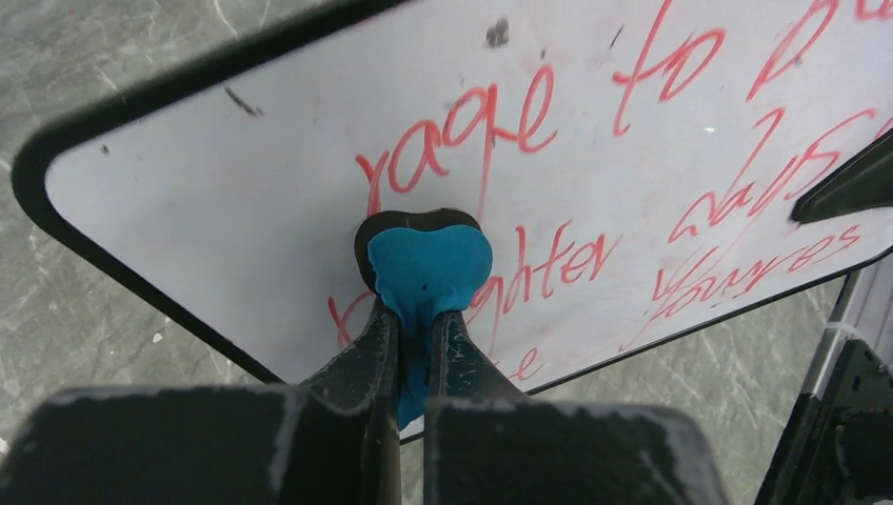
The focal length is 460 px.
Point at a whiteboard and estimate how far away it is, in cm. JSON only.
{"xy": [628, 126], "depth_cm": 13.0}
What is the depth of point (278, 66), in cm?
9.4
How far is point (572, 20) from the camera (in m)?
0.104
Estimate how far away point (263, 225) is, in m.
0.118
